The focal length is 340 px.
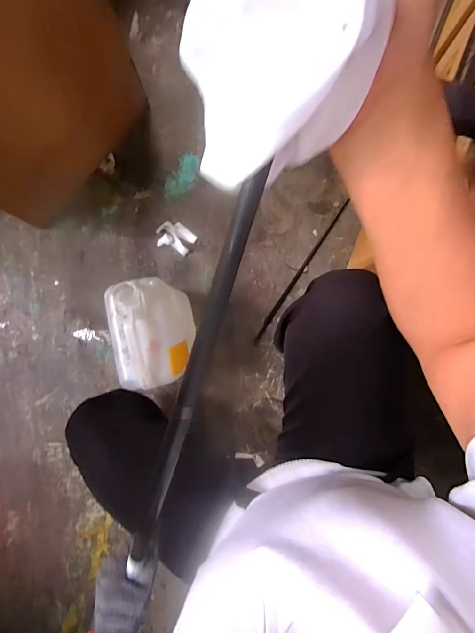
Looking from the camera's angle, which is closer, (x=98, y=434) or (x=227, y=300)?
(x=98, y=434)

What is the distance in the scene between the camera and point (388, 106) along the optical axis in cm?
16.5

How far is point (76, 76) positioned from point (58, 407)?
2.365 feet

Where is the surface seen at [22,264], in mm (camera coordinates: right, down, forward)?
(-528, -129, 836)

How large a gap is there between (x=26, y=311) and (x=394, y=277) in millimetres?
863

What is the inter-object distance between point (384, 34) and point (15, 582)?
1.173 metres

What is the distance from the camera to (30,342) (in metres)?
0.829

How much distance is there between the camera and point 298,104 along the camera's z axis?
145mm

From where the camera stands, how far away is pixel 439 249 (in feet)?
0.719

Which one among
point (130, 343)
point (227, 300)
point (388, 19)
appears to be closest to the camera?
point (388, 19)

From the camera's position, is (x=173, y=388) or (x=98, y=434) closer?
(x=98, y=434)

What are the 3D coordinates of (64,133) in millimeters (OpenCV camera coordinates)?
(-376, -398, 739)

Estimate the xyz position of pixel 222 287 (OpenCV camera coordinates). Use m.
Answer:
(-0.037, -0.069, 0.816)

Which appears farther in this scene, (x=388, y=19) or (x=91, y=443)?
(x=91, y=443)

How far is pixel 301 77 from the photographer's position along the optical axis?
139 mm

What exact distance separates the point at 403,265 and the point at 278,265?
23.42 inches

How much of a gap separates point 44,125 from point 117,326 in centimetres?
47.0

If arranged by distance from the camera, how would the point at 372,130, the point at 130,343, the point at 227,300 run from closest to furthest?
1. the point at 372,130
2. the point at 130,343
3. the point at 227,300

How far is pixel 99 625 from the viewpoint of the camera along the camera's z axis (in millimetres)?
390

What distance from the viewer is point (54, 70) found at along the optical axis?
0.634 meters

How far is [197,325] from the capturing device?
0.822m

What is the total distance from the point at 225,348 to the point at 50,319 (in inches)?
17.14

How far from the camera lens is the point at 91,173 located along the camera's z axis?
83.5 cm
